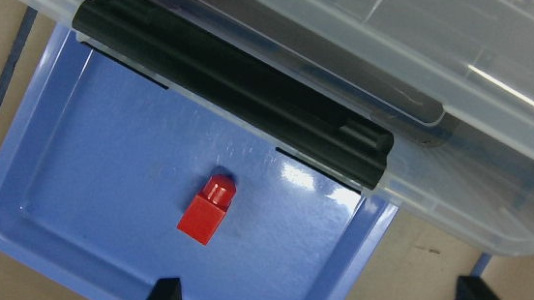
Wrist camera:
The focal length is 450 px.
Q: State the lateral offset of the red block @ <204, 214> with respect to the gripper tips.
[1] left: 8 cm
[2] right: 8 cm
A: 1
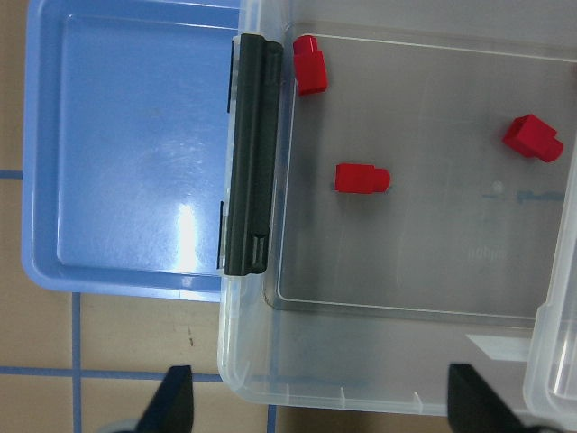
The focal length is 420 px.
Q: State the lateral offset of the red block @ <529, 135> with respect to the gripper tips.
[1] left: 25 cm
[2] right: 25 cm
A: 2
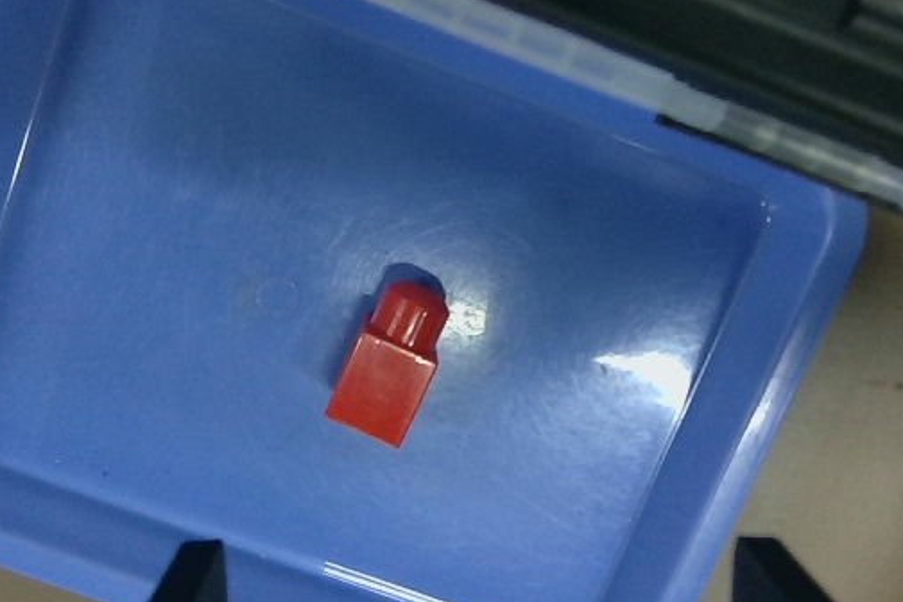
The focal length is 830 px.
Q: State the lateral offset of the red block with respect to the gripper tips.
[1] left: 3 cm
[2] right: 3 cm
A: 1
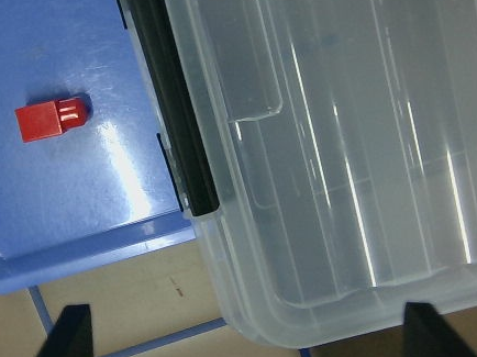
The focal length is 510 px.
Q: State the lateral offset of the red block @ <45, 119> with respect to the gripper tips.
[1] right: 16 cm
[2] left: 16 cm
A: 2
